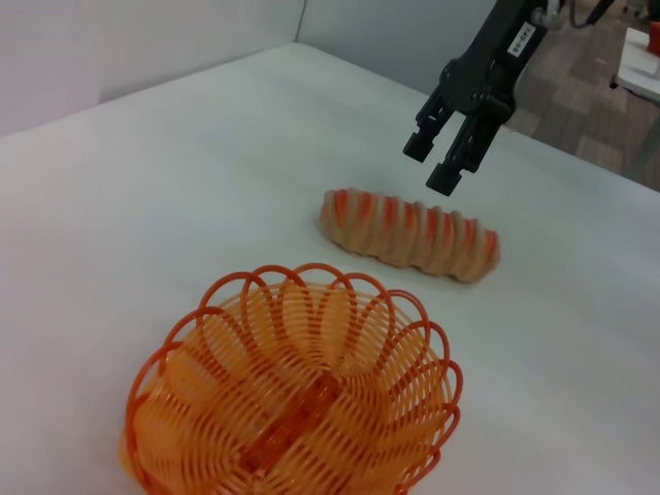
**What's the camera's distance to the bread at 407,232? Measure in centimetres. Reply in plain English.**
That's 44.8 cm.

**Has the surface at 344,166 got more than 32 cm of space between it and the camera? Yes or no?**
Yes.

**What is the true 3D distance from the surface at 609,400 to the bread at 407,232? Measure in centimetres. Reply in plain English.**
Approximately 17.0 cm.

